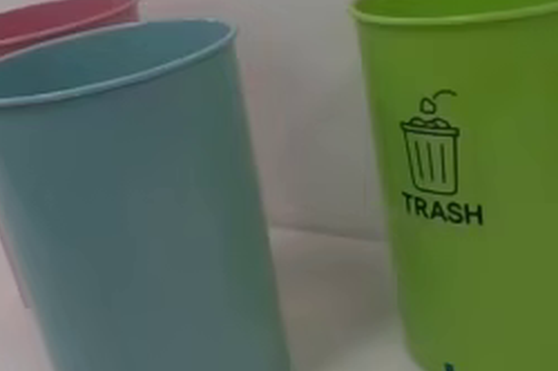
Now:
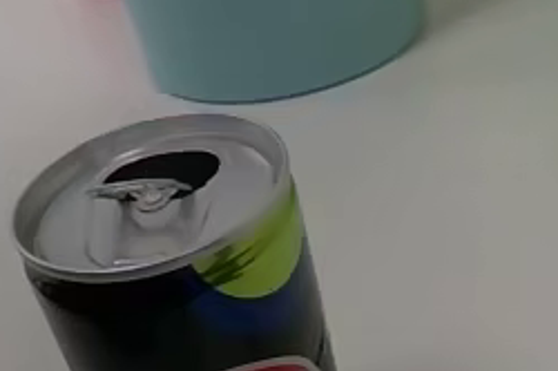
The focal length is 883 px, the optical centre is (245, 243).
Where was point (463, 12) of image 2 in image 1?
[316, 370]
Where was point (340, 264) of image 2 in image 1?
out of view
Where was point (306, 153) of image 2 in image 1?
out of view
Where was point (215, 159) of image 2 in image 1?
out of view
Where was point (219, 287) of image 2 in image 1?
out of view
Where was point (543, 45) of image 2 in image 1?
out of view
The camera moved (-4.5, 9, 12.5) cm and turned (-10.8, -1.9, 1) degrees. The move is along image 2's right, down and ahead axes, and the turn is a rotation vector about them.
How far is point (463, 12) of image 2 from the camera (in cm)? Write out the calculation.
In image 1: (316, 370)
Lens distortion: small
With the camera's turn undone = (316, 370) rotated by (10.8, 1.9, -1) degrees = (346, 201)
Disparity in y = 201 - 12 = 189 px
Pixels from centre = 201 - 243 = -42 px
Depth = (focal length · move down - pixels from centre · move ahead) / disparity = (883 · 9 - (-42) · 12.5) / 189 = (7947 - (-525)) / 189 = 8472 / 189 = 44.8 cm
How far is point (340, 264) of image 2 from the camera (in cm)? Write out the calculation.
In image 1: out of view, so can't triangulate
Depth by eye ≈ 29.7 cm
